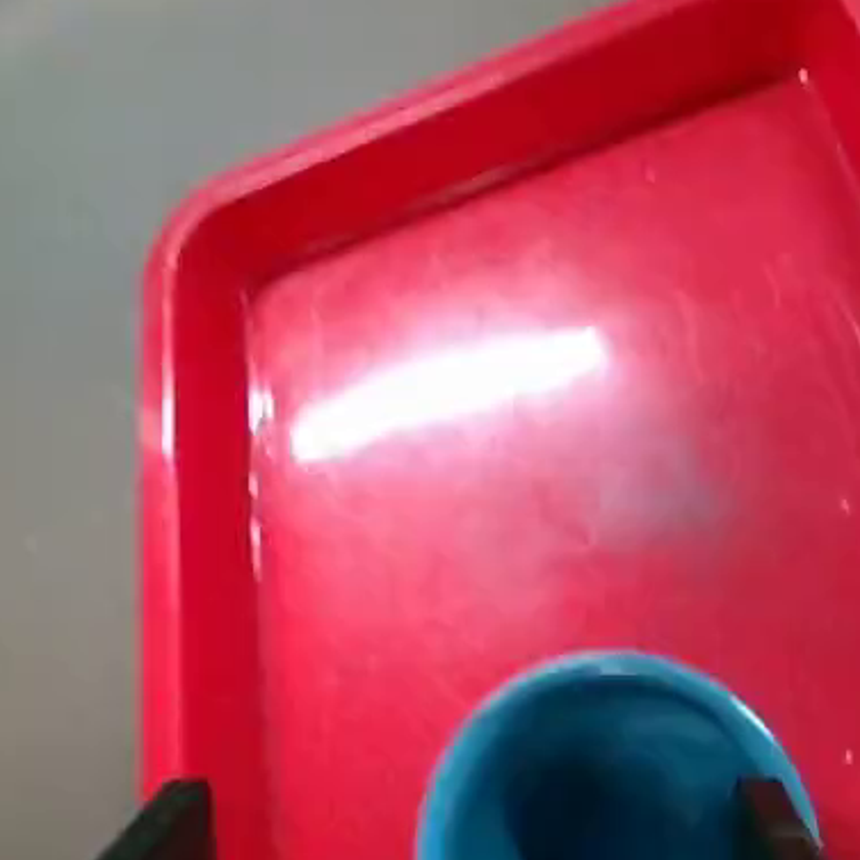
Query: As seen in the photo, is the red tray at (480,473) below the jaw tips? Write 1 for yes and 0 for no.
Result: 0.
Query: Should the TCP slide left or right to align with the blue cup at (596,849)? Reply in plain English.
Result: To line up with the blue cup at (596,849), the gripper must shift right.
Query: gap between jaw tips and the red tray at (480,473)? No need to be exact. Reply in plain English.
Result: The gap between the jaw tips and the red tray at (480,473) is about 5in.
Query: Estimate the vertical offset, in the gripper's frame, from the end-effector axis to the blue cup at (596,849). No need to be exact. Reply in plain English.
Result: In gripper coordinates, the vertical correction needed to align with the blue cup at (596,849) is 2in down.
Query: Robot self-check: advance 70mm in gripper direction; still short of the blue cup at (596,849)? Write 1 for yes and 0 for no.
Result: 0
